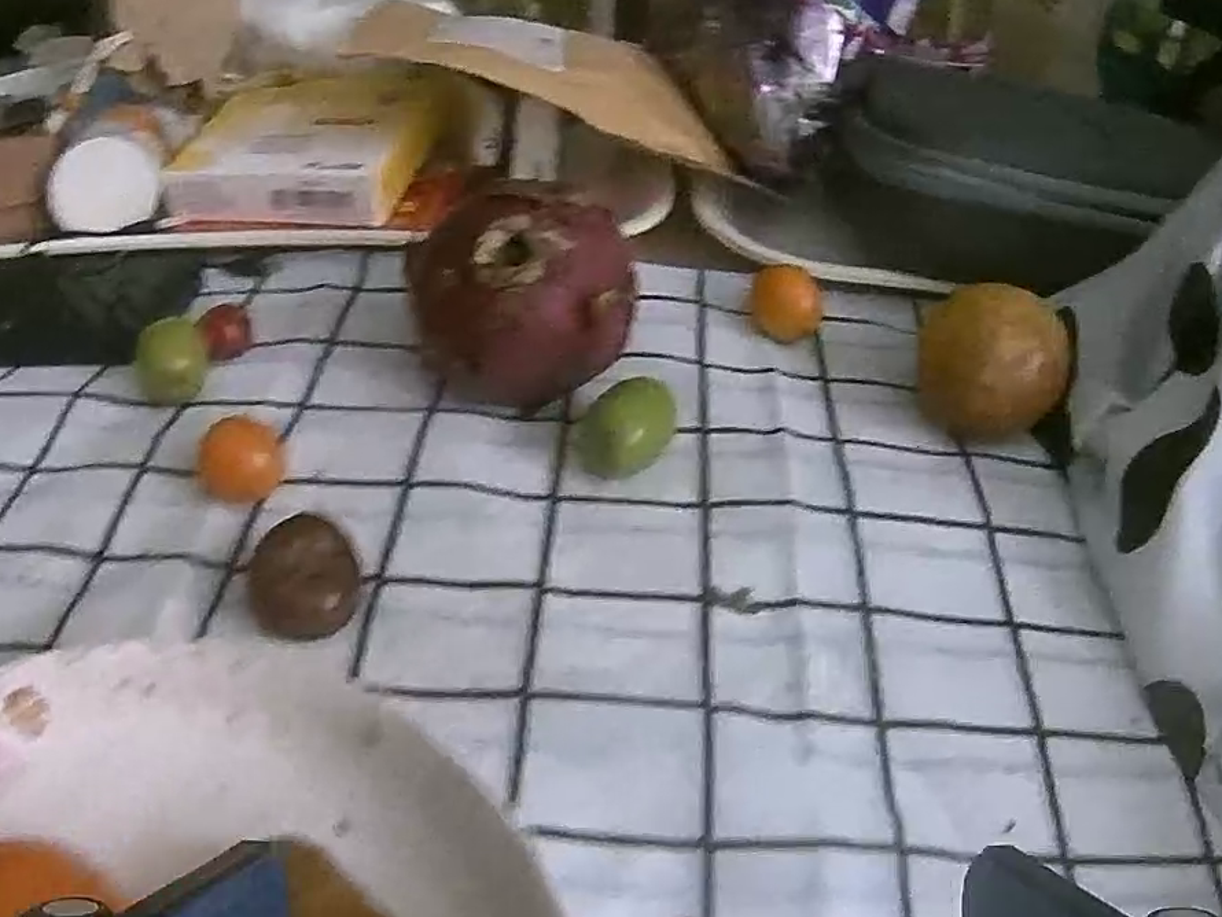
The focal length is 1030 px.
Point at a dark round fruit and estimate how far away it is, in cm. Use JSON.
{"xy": [304, 577], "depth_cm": 26.5}
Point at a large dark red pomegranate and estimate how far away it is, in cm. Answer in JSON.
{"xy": [523, 291], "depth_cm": 30.1}
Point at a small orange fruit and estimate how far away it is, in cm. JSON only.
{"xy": [242, 456], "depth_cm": 29.7}
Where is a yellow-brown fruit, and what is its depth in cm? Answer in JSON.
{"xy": [994, 360], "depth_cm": 32.3}
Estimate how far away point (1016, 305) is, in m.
0.327
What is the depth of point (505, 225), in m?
0.301
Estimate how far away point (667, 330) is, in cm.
38.2
